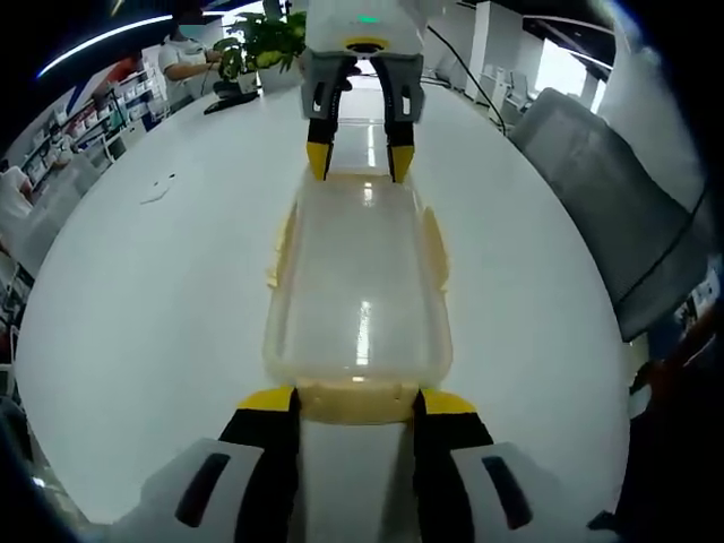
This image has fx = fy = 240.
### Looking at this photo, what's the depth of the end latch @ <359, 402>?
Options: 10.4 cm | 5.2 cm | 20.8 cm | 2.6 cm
10.4 cm

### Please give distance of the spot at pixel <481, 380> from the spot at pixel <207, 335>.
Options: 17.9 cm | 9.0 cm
17.9 cm

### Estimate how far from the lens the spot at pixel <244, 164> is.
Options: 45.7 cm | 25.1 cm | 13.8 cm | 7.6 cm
25.1 cm

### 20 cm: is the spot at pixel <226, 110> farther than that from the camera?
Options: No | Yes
Yes

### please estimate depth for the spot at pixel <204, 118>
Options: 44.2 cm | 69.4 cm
44.2 cm

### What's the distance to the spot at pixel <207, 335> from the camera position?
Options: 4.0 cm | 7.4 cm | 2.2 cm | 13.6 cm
13.6 cm

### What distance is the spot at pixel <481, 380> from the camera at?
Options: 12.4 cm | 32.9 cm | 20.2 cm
12.4 cm

